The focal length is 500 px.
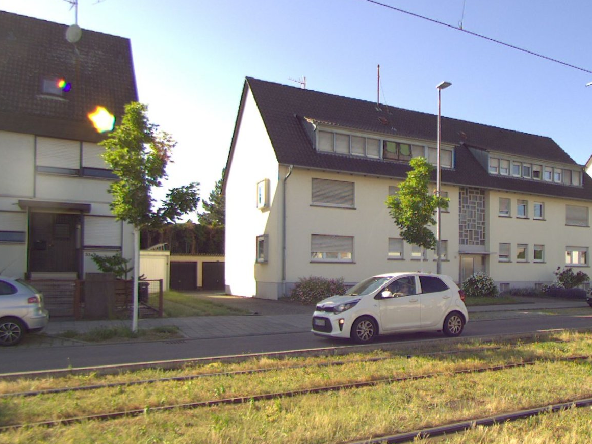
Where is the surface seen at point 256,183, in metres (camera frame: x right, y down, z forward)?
(-1.93, -1.83, 26.15)

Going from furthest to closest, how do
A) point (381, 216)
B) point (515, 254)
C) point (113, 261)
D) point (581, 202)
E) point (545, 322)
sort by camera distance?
point (581, 202), point (515, 254), point (381, 216), point (113, 261), point (545, 322)

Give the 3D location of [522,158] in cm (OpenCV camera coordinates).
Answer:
(1435, -390, 3057)

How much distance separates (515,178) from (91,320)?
25.8 m

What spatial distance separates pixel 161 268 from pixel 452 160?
19.1 metres

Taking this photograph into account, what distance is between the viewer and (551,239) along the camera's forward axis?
101 feet

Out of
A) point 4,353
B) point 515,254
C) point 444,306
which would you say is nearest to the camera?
point 4,353

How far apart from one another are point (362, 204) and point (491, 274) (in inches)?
378

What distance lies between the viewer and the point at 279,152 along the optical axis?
2391 centimetres

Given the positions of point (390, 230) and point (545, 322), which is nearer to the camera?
point (545, 322)

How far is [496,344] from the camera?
29.8ft

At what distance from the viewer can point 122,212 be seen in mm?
12089

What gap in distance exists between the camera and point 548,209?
30.9 m

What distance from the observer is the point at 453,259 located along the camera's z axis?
27.6 metres

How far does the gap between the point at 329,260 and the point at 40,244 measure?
39.4ft

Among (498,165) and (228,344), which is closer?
(228,344)

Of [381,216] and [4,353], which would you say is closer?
[4,353]

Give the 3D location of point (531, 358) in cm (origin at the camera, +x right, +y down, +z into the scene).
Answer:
(368, 205, 733)

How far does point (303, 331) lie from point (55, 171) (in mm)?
12971

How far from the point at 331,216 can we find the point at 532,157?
15009 millimetres

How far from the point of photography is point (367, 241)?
25605mm

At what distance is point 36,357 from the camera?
949cm

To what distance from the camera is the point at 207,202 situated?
7326cm
